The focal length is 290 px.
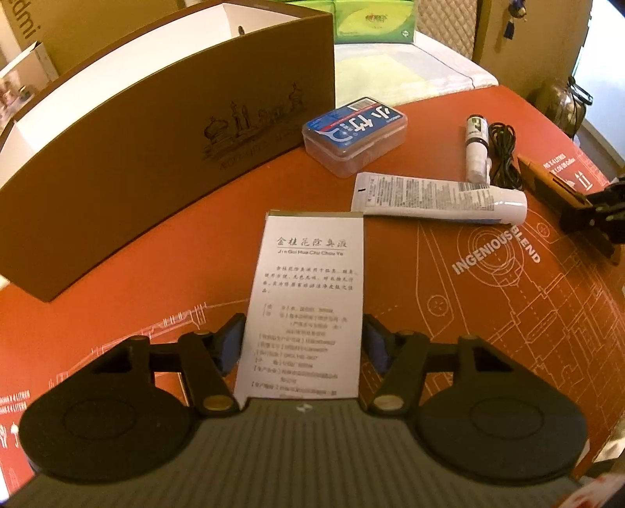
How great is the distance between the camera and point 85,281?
0.207m

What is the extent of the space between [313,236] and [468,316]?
4.48 inches

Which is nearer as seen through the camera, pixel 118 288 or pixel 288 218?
pixel 288 218

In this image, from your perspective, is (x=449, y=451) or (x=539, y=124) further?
(x=539, y=124)

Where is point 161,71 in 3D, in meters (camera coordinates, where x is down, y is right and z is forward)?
(-0.106, -0.086, 0.136)

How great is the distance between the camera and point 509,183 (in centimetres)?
19.8

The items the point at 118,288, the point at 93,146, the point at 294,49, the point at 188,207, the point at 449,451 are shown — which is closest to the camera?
the point at 449,451

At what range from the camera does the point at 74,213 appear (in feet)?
0.540

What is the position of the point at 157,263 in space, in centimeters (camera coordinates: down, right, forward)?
(1.1, -11.6, 21.0)

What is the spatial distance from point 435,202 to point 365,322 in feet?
0.375

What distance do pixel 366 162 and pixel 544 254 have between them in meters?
0.173

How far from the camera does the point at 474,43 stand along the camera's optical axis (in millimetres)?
647

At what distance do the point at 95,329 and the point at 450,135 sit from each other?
371mm

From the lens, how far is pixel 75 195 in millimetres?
156

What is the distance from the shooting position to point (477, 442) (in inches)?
1.63

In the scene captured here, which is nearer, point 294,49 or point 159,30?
point 294,49

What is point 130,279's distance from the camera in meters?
0.204

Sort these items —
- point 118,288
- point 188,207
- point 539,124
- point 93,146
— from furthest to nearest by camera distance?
point 539,124
point 188,207
point 118,288
point 93,146

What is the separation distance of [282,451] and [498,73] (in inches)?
45.90

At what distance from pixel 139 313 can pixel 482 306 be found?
244 millimetres

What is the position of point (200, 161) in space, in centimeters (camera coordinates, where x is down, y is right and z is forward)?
(-6.7, -8.0, 20.9)

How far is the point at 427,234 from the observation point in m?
0.200

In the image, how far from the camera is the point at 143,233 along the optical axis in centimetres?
22.5
